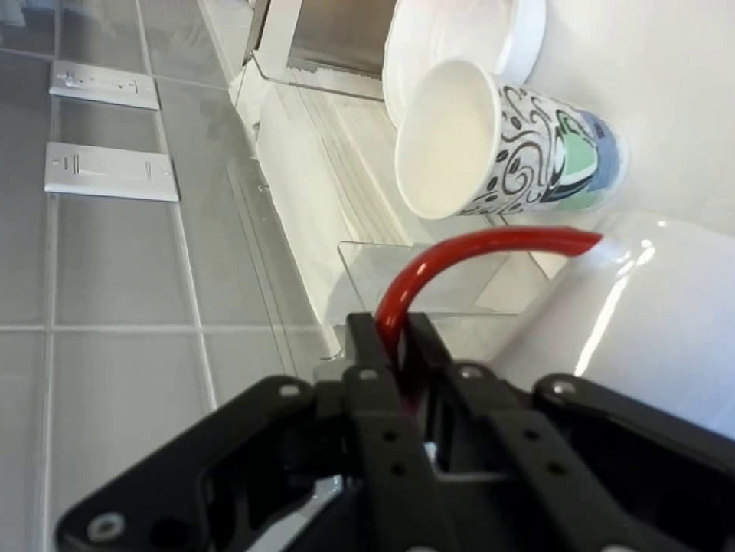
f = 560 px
Q: Do you know how wide the cup at <504, 152> is?
a) 0.069 m
b) 0.037 m
A: a)
Q: The cup at <504, 152> — how long is it?
a) 0.125 m
b) 0.029 m
c) 0.077 m
d) 0.048 m
A: a)
Q: At what distance from the camera does the cup at <504, 152> appear?
a) 0.129 m
b) 0.277 m
c) 0.060 m
A: b)
